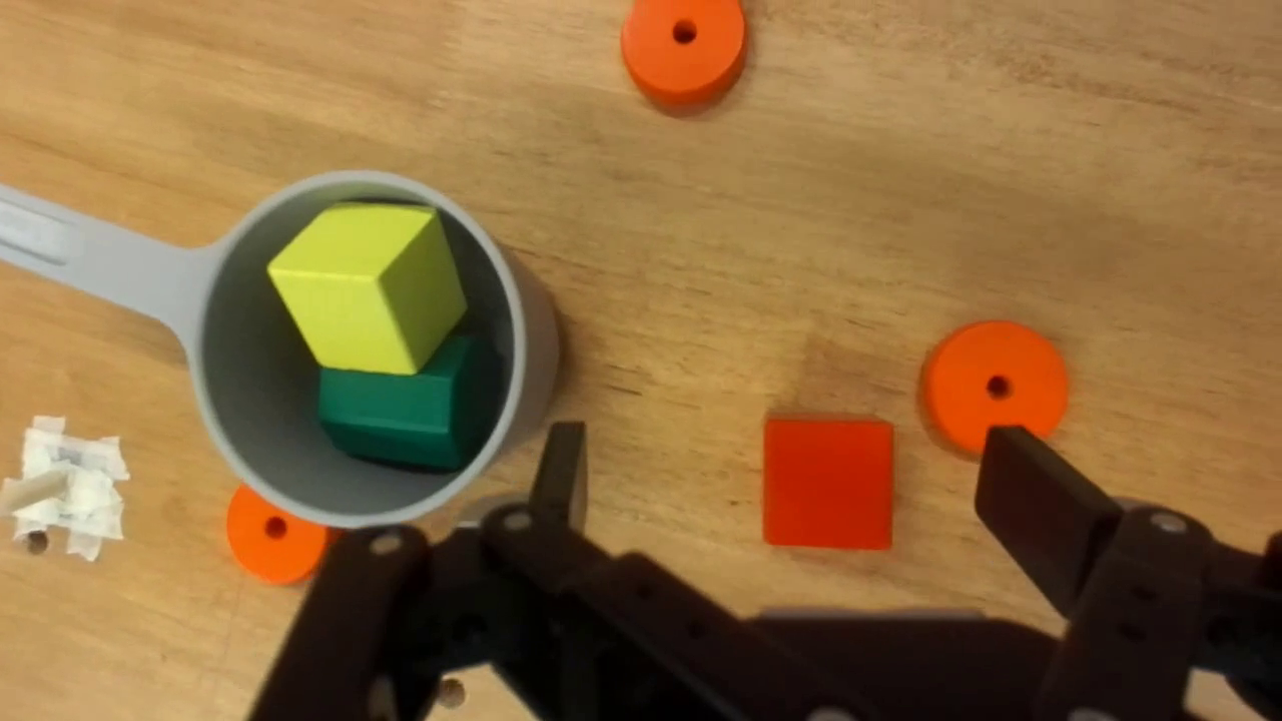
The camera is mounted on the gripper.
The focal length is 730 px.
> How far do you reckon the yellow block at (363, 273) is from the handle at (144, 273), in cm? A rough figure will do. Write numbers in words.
six centimetres
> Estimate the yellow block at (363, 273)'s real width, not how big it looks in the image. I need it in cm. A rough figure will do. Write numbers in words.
four centimetres
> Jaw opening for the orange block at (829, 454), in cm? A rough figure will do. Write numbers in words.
three centimetres
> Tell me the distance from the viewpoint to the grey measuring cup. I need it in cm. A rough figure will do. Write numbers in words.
eighteen centimetres
